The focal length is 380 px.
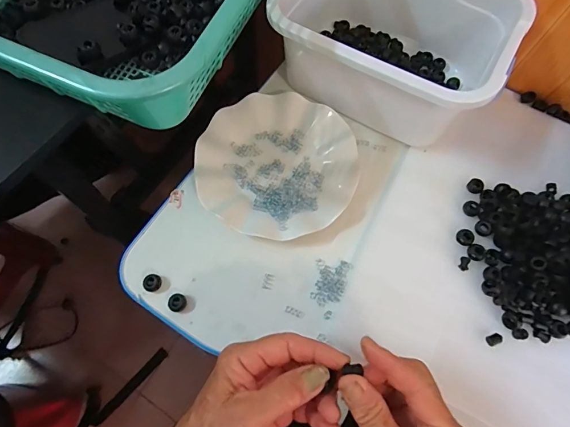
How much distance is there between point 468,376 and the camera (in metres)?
0.380

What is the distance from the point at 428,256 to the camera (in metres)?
0.416

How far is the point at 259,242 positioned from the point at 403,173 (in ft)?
0.628

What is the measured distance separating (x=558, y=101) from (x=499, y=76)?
208mm

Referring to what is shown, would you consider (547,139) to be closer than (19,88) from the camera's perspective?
No

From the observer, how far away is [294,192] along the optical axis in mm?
432

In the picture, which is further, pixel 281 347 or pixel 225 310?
pixel 225 310

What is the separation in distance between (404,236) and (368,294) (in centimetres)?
7.8

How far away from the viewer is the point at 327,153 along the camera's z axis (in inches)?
17.73

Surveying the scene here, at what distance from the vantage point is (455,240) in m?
0.418

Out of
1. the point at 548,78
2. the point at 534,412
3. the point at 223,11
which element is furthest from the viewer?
the point at 548,78

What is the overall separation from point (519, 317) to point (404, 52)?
1.151 feet

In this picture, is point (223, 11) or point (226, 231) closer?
point (223, 11)

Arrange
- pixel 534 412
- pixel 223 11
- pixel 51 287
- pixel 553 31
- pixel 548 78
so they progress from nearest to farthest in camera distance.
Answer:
pixel 223 11, pixel 534 412, pixel 553 31, pixel 548 78, pixel 51 287

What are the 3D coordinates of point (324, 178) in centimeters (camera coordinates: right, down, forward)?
(4.5, -4.2, 44.0)

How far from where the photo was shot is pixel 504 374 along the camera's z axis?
0.378 m

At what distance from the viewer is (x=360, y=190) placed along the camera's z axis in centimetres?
44.4

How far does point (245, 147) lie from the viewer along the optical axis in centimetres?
45.3

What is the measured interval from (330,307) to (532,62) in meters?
0.393

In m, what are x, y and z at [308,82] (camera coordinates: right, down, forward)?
(0.028, -0.164, 0.461)

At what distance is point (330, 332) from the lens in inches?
15.42

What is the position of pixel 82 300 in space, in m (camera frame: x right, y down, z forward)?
(-0.561, 0.238, 1.059)

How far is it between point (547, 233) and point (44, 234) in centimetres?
113.9
